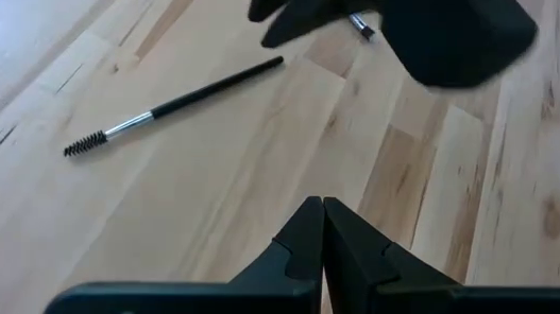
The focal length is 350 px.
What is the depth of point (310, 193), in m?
0.23
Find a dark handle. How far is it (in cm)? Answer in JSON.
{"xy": [164, 109], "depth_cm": 22.2}
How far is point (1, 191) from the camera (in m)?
0.19
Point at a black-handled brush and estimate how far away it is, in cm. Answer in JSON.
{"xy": [98, 138], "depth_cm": 20.6}
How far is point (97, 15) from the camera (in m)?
0.24
